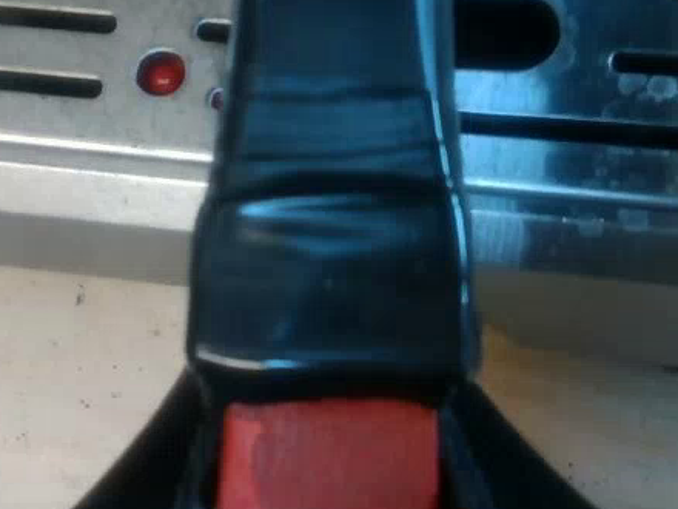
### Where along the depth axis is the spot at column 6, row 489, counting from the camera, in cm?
23.8

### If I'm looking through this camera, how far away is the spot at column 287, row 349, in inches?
3.6

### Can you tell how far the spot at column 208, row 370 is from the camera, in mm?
92

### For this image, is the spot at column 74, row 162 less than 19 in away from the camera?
Yep.

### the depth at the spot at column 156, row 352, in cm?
24.4

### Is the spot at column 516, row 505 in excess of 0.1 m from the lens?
Nope.

